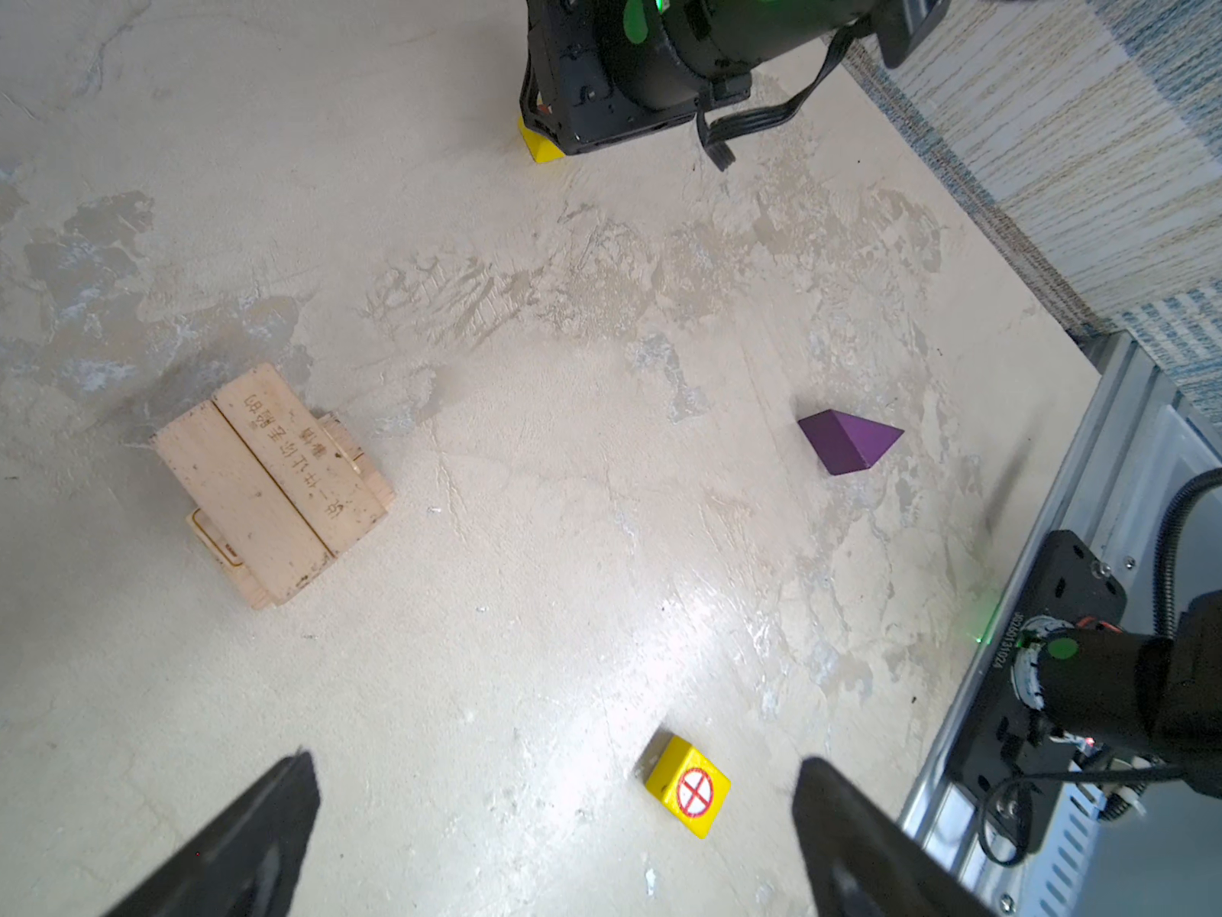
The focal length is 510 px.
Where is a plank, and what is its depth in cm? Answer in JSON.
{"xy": [205, 453], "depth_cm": 19.2}
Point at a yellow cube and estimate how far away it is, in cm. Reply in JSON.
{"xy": [688, 785], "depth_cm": 25.5}
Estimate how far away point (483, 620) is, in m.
0.26
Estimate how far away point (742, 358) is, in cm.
33.9
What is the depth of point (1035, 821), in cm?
31.6
